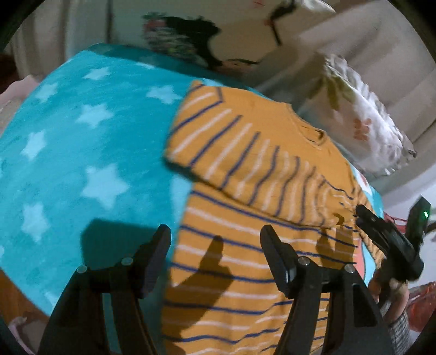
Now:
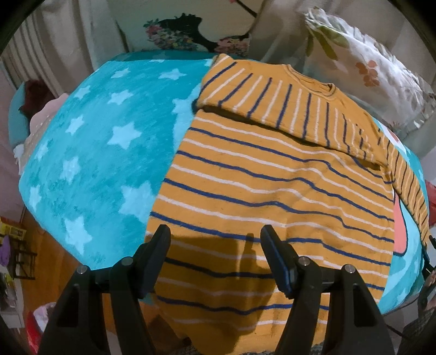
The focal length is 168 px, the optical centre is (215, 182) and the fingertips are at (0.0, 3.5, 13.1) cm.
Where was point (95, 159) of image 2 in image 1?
[68, 215]
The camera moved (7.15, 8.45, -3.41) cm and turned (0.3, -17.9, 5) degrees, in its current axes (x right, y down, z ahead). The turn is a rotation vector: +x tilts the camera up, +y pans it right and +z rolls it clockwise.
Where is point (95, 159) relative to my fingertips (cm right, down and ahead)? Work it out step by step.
In image 1: (68, 215)
Lens distortion: too large to triangulate
Depth ≈ 20.5 cm
Right of the camera ≈ -18.3 cm
Down from the camera ≈ -3.5 cm
Offset = (right, down, depth) - fingertips = (-18.3, -3.5, 20.5) - (0.0, 3.5, 13.1) = (-18.3, -7.0, 7.4) cm
Would closing now pinch that exact spot? no
